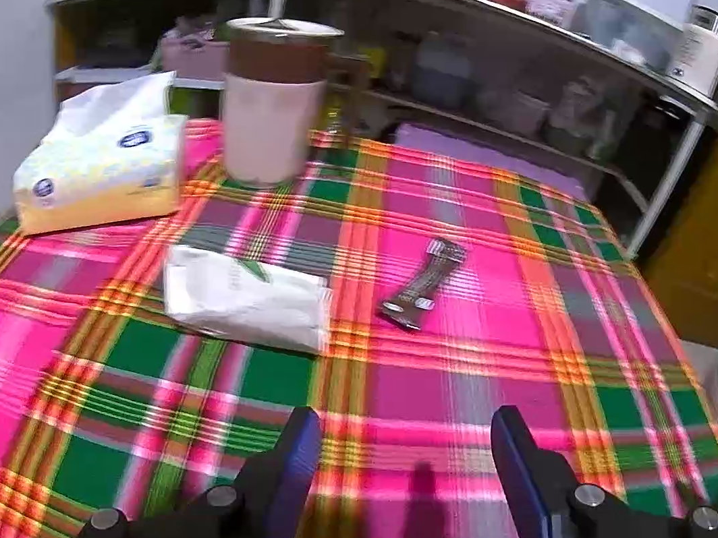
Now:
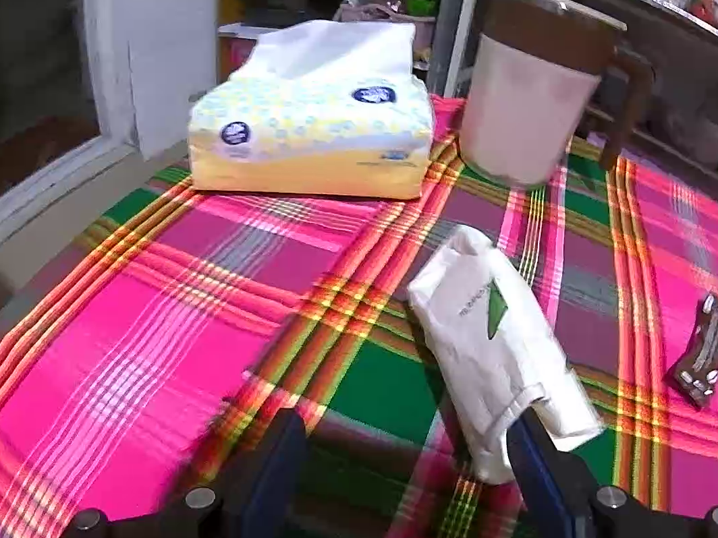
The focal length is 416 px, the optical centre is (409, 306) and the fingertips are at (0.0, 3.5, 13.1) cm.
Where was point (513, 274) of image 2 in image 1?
[224, 258]
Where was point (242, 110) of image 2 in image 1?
[47, 168]
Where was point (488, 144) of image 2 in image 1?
[234, 158]
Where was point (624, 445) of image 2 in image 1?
[325, 366]
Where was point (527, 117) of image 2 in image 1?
[259, 130]
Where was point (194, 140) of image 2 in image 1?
[18, 197]
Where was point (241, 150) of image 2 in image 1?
[48, 200]
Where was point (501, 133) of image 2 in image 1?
[242, 147]
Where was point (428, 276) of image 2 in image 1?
[171, 268]
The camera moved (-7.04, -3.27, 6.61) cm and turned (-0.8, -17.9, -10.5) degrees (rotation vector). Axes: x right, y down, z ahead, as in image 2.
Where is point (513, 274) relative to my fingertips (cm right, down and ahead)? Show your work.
Same point in image 1: (224, 258)
Lens distortion: too large to triangulate
Depth by eye ≈ 14.3 cm
Right of the camera = (x − centre x) × depth / focal length = (513 − 409) × 14.3 / 416 = 3.6 cm
Down from the camera = (y − centre y) × depth / focal length = (274 − 306) × 14.3 / 416 = -1.1 cm
From the fingertips = (right, down, depth) − fingertips = (3.6, -1.1, 14.3) − (0.0, 3.5, 13.1) = (3.6, -4.6, 1.2) cm
If I closed now, would that point be between the fingertips? no
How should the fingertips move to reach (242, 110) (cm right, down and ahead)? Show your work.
Same point in image 1: (47, 168)
Lens distortion: too large to triangulate
Depth by eye ≈ 19.0 cm
Right of the camera ≈ -8.8 cm
Down from the camera ≈ -10.4 cm
From the fingertips = (right, down, depth) − fingertips = (-8.8, -10.4, 19.0) − (0.0, 3.5, 13.1) = (-8.8, -13.9, 5.9) cm
If I closed now, would that point be between the fingertips? no
